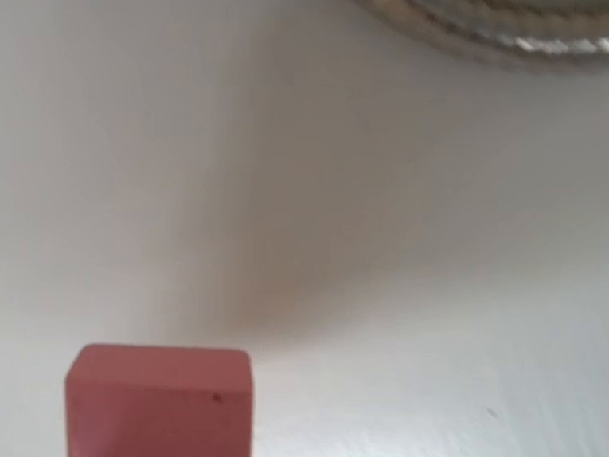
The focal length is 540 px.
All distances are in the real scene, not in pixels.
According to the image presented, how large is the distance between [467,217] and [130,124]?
0.288ft

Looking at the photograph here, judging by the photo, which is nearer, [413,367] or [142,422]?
[142,422]

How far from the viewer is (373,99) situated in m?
0.143

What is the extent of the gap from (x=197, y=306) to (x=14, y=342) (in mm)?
60

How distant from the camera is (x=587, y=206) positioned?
0.489 ft

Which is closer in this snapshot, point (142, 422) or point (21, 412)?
point (142, 422)

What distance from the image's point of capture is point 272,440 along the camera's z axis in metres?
0.151

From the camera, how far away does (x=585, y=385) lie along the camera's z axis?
0.497 feet

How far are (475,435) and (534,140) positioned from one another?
0.069 m

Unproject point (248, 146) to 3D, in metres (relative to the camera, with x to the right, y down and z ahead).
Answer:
(-0.015, -0.020, 0.143)

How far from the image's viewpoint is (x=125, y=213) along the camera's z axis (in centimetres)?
14.5

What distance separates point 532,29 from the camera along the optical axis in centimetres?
13.7

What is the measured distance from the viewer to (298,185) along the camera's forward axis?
5.72 inches

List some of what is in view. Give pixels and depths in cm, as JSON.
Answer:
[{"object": "pink block", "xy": [158, 452], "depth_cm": 7.6}]

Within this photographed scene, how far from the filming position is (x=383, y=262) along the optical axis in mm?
148

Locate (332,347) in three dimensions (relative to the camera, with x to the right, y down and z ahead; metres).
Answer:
(0.006, 0.030, 0.149)

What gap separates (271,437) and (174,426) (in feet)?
0.263
